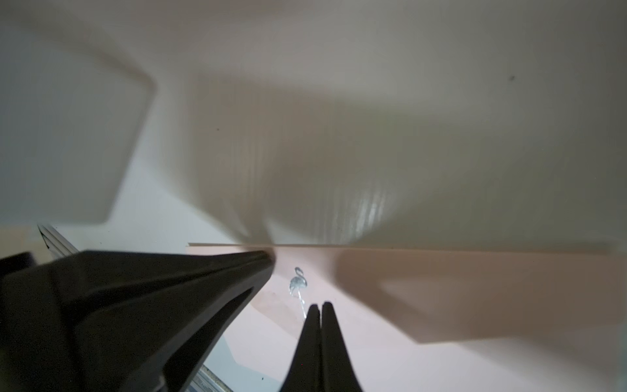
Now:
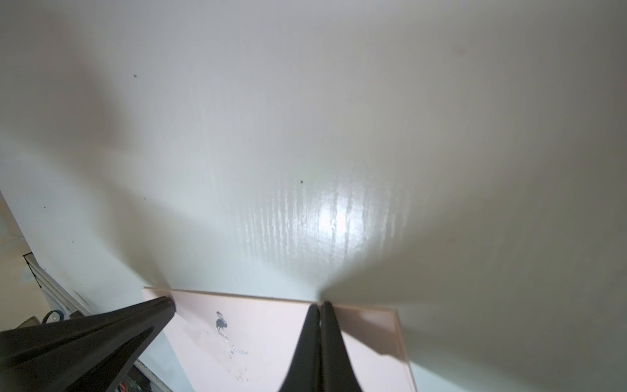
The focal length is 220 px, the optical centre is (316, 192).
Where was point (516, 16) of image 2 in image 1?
out of view
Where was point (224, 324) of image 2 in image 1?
[302, 282]
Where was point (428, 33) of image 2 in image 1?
out of view
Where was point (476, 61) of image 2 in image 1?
out of view
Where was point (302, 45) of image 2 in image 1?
out of view
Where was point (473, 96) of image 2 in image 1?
out of view
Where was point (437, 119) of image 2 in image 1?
out of view
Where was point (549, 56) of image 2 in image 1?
out of view
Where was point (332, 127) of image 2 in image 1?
out of view
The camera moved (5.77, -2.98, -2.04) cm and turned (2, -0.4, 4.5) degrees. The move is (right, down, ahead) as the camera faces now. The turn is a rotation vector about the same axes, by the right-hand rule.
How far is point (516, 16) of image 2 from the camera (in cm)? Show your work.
Same point in image 1: out of view, so can't triangulate
Depth by eye ≈ 4.3 cm
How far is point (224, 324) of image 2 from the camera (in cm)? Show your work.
Same point in image 1: (302, 282)
Lens distortion: small, but non-square pixels can throw off triangulation
Depth by eye ≈ 14.3 cm
